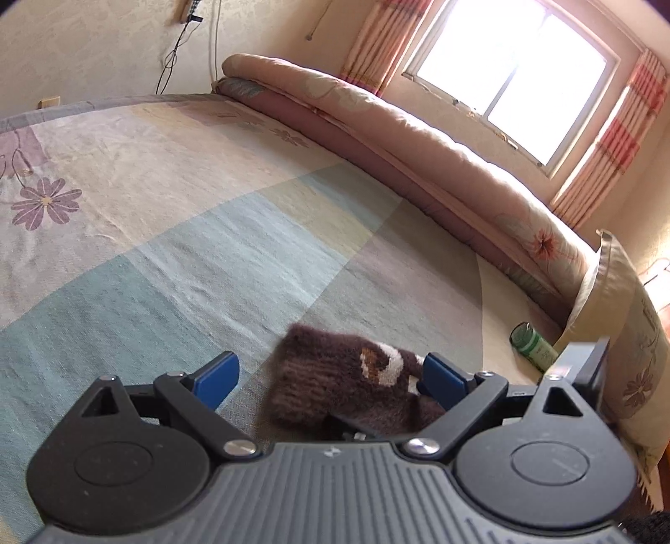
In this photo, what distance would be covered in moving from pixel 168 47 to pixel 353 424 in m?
1.541

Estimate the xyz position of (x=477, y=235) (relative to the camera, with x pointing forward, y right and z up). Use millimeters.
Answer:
(706, 352, 101)

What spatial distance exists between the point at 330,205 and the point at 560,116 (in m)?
2.340

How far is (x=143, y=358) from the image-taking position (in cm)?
18.7

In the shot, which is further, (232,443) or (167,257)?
(167,257)

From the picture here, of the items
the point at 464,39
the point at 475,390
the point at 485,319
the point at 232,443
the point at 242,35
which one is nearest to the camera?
the point at 232,443

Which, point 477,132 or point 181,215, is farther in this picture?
point 477,132

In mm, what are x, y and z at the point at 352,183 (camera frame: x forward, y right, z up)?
(639, 38, 197)

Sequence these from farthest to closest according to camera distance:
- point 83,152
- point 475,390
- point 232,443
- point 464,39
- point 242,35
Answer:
point 464,39, point 242,35, point 83,152, point 475,390, point 232,443

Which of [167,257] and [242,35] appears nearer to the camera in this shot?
[167,257]

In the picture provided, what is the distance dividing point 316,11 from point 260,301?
2.368 metres

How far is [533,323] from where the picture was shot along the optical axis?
0.600 m

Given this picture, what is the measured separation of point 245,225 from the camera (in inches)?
14.16

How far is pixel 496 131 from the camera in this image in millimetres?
1914

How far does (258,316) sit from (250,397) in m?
0.082

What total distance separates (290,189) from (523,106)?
2.278 meters

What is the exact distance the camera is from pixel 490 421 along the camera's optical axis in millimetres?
76

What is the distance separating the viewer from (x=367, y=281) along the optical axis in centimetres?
39.7

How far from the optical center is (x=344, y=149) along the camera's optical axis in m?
0.735

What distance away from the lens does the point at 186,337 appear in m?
0.219

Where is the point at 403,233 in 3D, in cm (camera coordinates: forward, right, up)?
(57.3, 13.0, 8.1)

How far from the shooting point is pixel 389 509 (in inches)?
1.62

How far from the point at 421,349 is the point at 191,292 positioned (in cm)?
25.6
